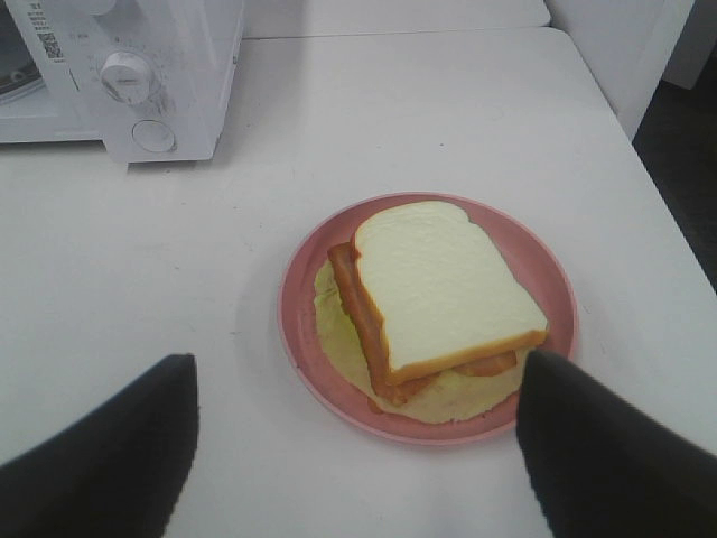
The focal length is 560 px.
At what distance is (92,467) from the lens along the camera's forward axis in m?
0.075

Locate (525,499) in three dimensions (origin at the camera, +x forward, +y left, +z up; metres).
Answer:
(0.337, -0.100, -0.150)

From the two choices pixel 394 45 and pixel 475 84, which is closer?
pixel 475 84

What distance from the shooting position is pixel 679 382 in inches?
15.15

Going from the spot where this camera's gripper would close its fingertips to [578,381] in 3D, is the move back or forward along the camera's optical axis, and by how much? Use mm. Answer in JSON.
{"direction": "back", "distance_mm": 18}

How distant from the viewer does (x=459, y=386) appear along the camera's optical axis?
0.360 m

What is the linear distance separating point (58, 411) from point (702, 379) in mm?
437

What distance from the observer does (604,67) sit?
0.606 meters

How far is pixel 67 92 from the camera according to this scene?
1.513ft

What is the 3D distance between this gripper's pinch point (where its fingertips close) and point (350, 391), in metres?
0.256

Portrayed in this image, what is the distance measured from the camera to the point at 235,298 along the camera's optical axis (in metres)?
0.436

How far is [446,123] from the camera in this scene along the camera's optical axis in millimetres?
575

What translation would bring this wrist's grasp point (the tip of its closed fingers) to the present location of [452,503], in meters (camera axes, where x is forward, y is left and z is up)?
(0.215, -0.055, -0.121)

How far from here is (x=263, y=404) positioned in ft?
1.243

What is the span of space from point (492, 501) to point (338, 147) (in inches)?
13.62

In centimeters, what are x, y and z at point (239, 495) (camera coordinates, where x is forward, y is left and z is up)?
(34.1, 7.2, -15.0)

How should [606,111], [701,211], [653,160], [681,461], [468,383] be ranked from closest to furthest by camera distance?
[681,461] → [468,383] → [606,111] → [701,211] → [653,160]

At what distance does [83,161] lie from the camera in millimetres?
546

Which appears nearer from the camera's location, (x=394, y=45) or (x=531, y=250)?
(x=531, y=250)

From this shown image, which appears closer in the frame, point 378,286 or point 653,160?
point 378,286

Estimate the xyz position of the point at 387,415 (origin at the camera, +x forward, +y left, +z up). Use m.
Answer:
(0.358, -0.018, -0.107)

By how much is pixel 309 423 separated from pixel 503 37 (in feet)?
1.730

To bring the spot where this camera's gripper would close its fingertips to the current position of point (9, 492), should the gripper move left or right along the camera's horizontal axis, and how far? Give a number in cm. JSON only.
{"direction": "left", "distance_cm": 4.3}

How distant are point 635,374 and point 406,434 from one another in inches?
6.59

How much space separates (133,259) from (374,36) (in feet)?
1.332

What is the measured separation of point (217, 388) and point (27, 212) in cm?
26.3

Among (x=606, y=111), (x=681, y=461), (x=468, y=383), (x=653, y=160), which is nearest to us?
(x=681, y=461)
